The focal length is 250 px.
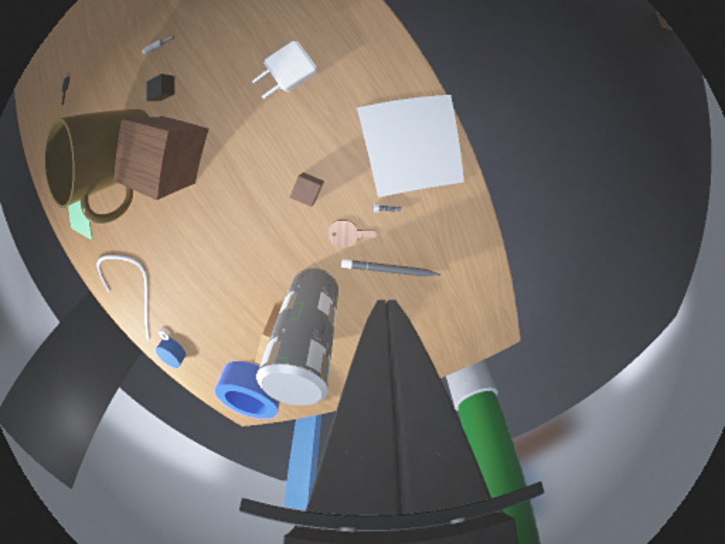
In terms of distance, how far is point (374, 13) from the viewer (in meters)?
0.128

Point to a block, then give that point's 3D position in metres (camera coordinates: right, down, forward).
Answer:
[306,189], at (-0.047, -0.070, 0.195)

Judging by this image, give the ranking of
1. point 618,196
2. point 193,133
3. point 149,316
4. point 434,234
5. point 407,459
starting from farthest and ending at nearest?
1. point 618,196
2. point 149,316
3. point 434,234
4. point 193,133
5. point 407,459

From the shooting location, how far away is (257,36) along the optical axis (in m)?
0.133

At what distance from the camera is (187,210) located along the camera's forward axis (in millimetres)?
219

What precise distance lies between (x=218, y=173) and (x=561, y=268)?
5.360ft

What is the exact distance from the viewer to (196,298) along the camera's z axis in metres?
0.281

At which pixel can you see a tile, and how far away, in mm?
[412,143], 189 mm

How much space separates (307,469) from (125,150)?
4.383ft

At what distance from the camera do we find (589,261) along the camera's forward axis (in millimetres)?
1109

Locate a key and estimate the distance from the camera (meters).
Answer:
(347, 233), 0.235 meters

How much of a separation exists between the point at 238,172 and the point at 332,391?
1.175ft

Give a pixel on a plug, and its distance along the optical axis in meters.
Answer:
[289, 68], 0.143 meters

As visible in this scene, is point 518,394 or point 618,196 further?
point 518,394

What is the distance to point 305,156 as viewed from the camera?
200 mm

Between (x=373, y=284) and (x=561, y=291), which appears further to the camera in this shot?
(x=561, y=291)

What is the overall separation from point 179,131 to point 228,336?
281 mm

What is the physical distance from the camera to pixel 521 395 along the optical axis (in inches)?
74.97

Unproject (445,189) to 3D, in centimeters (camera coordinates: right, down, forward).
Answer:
(7.9, -7.9, 21.6)

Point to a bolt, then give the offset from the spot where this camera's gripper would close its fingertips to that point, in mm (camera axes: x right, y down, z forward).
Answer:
(385, 208), offset (7, -81, 67)

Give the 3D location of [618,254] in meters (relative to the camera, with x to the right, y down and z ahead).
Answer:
(1.857, -0.129, 1.079)

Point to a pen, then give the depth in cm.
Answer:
(387,268), 25.1 cm

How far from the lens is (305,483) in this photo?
0.844 meters
